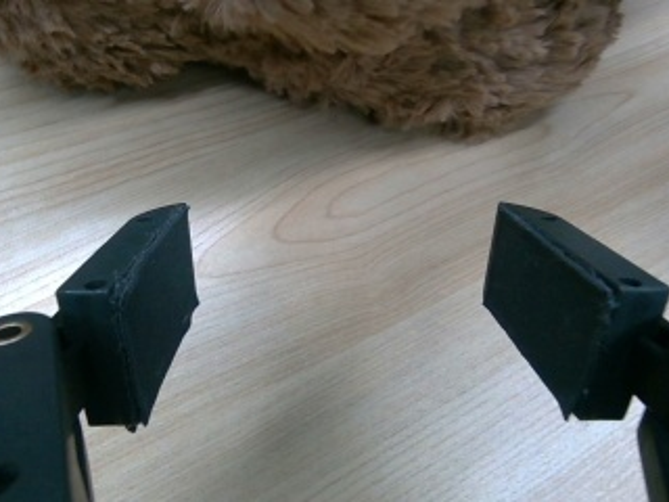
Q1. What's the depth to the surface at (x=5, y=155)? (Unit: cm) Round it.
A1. Its depth is about 17 cm.

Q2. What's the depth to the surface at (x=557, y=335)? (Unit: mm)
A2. About 87 mm from the camera.

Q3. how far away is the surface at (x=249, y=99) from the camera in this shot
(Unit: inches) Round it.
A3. Roughly 8 in.

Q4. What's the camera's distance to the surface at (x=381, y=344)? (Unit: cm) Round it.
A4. 15 cm or so.

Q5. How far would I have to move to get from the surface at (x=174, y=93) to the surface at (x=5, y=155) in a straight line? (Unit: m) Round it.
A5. approx 0.07 m

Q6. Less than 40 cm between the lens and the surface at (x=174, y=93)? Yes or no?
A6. Yes.

